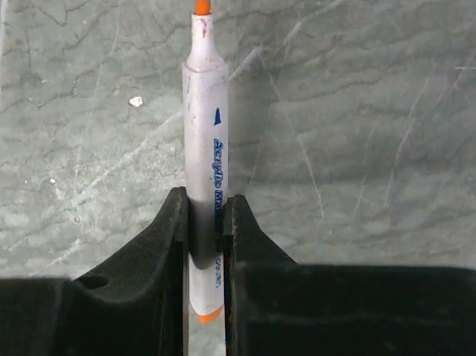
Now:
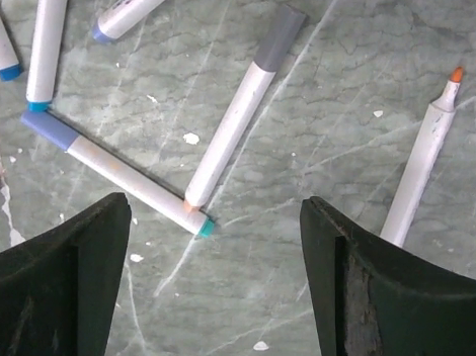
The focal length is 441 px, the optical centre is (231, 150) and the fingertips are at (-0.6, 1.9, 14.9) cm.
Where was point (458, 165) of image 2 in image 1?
[273, 151]
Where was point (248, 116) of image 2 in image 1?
out of view
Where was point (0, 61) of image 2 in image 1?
out of view
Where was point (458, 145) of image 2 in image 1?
[262, 123]
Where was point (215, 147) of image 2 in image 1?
out of view
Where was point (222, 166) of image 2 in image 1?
out of view
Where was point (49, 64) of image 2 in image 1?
out of view
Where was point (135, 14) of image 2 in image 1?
out of view
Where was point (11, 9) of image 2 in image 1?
out of view
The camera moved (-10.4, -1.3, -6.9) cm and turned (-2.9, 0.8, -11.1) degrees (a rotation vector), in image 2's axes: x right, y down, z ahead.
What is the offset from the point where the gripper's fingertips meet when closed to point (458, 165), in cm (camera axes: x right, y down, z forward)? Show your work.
In image 1: (273, 151)
Lens distortion: small
Without the rotation = (273, 151) rotated by (2.9, -0.8, 11.1) degrees = (268, 136)
Parallax in x = 268 − 458 = -190 px
Pixels from centre = 268 − 231 = 37 px
Depth = (focal length × move right − pixels from centre × move ahead) / parallax = (441 × (-10.4) − 37 × (-6.9)) / (-190) = (-4586.4 − (-255.3)) / (-190) = -4331.1 / (-190) = 22.8 cm
Right of the camera = (x − centre x) × depth / focal length = (458 − 231) × 22.8 / 441 = 11.7 cm
Down from the camera = (y − centre y) × depth / focal length = (165 − 150) × 22.8 / 441 = 0.8 cm
Offset = (right, down, depth) − fingertips = (11.7, 0.8, 22.8) − (-0.6, 1.9, 14.9) = (12.3, -1.1, 7.9) cm
Between the fingers? no
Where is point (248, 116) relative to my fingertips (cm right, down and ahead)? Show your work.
In image 1: out of view, so can't triangulate
Estimated depth ≈ 22.3 cm
Right of the camera = (x − centre x) × depth / focal length = (248 − 231) × 22.3 / 441 = 0.9 cm
Down from the camera = (y − centre y) × depth / focal length = (116 − 150) × 22.3 / 441 = -1.7 cm
Offset = (right, down, depth) − fingertips = (0.9, -1.7, 22.3) − (-0.6, 1.9, 14.9) = (1.5, -3.6, 7.4) cm
Between the fingers? no
